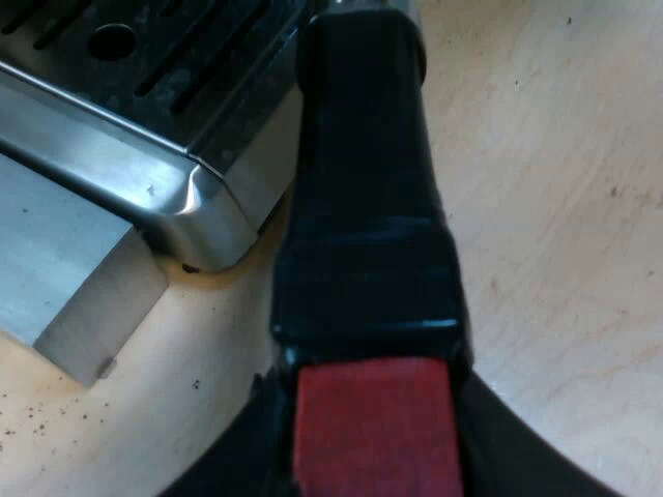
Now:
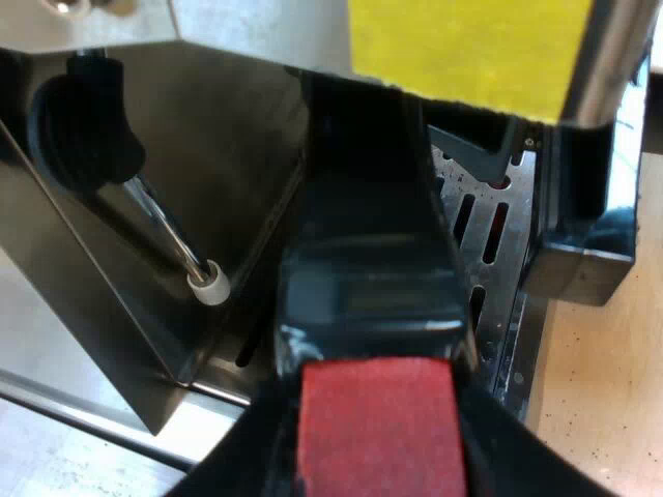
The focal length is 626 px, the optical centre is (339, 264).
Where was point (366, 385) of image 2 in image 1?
moved
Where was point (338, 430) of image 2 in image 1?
moved
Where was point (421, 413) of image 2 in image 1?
moved
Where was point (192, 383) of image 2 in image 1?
out of view
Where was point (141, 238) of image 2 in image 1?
out of view
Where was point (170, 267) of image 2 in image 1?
out of view
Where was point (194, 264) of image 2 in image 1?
out of view
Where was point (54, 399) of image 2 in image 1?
out of view
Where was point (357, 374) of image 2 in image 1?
moved
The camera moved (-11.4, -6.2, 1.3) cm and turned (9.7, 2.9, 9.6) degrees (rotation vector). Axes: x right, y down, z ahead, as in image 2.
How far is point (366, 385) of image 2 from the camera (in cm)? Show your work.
In image 1: it moved, so can't triangulate
Depth by eye ~ 8.0 cm
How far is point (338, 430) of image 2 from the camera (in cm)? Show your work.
In image 1: it moved, so can't triangulate
Depth by eye ~ 7.7 cm
